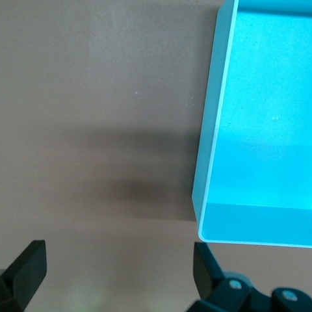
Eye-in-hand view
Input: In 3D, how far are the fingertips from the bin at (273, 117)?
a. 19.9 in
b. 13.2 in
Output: b.
